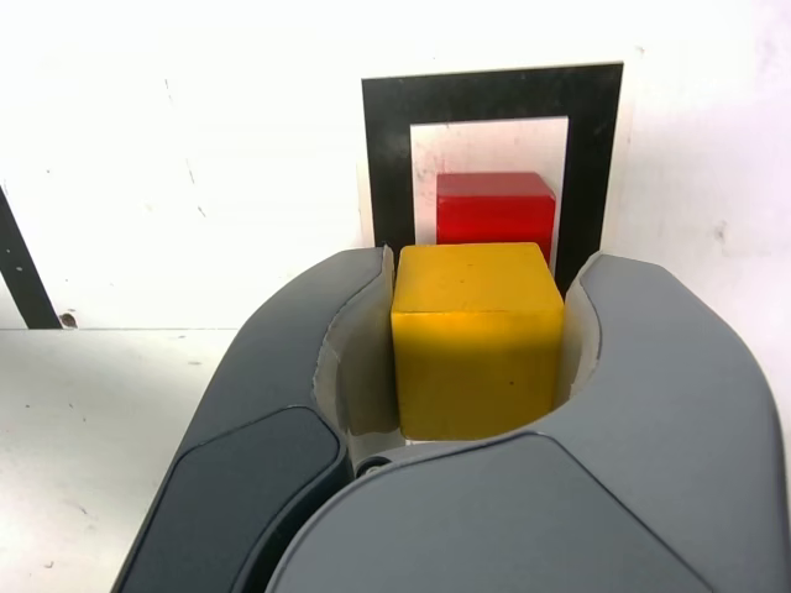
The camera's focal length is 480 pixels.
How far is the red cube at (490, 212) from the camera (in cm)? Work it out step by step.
Actual size: about 3.9 cm
Edge pixels: (437, 207), (553, 219)
Apparent size = sqrt((553 - 437)^2 + (219 - 207)^2) = 117 px
Depth = focal length * actual size / apparent size = 480 * 3.9 / 117 = 16.0 cm
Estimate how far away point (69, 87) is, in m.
0.196
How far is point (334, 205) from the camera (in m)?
0.209
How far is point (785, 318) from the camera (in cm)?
21.3
